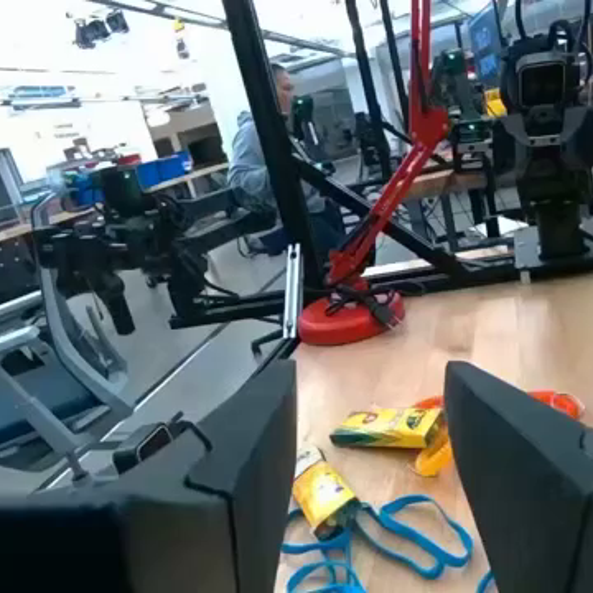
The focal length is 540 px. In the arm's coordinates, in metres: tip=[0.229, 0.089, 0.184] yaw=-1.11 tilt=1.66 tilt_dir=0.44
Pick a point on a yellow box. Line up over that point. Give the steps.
Yellow box: pixel (389, 427)
Spot straight below the gripper: below the image
Gap right in the image ≈ -0.005 m
Gap up in the image ≈ 0.288 m
Image right, in the arm's axes = (cos(yaw), sin(yaw)) = (cos(-1.11), sin(-1.11)) = (0.445, -0.896)
Image up, in the arm's axes = (-sin(yaw), cos(yaw)) = (0.896, 0.445)
Move = gap right × image right + gap up × image up = -0.005 × (0.445, -0.896) + 0.288 × (0.896, 0.445) = (0.256, 0.133) m
New position = tip + move = (0.229, 0.089) + (0.256, 0.133) = (0.485, 0.222) m
Length of the move = √(0.256² + 0.133²) = 0.288 m
Lined up before the move (within 0.02 m)? 0.288 ≥ 0.02, so no
